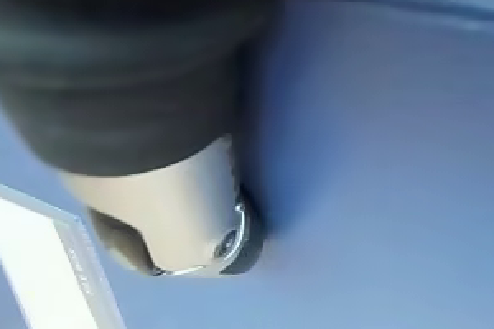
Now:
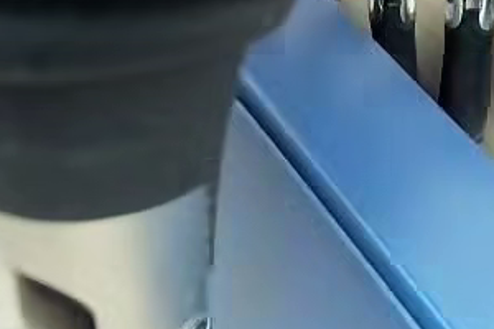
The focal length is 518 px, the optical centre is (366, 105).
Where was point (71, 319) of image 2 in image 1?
on the gripper
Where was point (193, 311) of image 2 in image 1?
on the gripper
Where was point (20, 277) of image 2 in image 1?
on the gripper
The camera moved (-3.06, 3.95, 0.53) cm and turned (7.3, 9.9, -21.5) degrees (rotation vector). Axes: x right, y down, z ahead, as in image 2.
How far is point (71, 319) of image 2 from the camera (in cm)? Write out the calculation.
In image 1: it moves with the camera, so can't triangulate
Depth ≈ 6.8 cm
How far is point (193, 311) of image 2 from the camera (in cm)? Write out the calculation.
In image 1: it moves with the camera, so can't triangulate
Depth ≈ 7.8 cm
